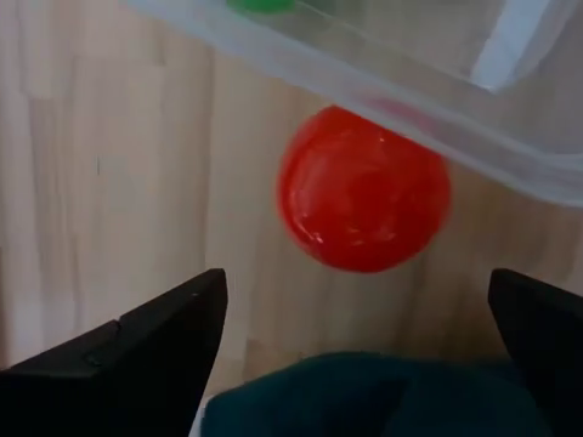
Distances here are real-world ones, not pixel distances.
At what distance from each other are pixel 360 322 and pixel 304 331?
0.024 metres

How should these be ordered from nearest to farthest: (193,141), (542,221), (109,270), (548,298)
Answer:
(548,298) → (542,221) → (193,141) → (109,270)

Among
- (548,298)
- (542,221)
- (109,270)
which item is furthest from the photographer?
(109,270)

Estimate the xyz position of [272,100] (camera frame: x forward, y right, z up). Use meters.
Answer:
(0.148, -0.007, 0.044)

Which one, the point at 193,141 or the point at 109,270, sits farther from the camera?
the point at 109,270

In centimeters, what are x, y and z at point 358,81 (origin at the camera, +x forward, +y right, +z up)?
(13.6, 2.4, 4.8)

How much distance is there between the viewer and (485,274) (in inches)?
5.26

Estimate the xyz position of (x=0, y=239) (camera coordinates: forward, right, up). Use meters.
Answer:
(0.206, -0.144, -0.011)

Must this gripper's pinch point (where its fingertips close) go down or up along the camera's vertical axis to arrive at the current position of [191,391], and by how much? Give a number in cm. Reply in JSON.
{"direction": "down", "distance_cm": 1.7}

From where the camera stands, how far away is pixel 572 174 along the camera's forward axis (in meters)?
0.120

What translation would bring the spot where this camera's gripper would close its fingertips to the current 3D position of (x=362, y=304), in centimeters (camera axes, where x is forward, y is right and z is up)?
(4.2, 0.8, -1.3)

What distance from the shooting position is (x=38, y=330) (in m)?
0.209

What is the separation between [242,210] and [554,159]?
0.113 m

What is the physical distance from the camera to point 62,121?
0.182 m

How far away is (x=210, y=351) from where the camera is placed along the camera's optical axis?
96 mm

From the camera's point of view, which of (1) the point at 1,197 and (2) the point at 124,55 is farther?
(1) the point at 1,197

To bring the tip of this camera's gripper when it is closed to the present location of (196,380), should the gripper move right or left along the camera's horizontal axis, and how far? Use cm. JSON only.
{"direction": "left", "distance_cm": 4.1}

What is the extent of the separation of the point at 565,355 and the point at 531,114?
0.081 m

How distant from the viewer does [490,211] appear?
5.11 inches

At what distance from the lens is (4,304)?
21.3 centimetres

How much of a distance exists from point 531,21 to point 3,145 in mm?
225

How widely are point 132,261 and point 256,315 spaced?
62 mm

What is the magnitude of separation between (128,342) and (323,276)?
94 mm

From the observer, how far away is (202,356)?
0.091 m

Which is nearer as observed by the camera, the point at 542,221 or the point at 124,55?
the point at 542,221

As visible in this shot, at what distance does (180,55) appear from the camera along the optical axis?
158 millimetres

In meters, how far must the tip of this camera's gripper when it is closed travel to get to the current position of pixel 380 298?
0.043
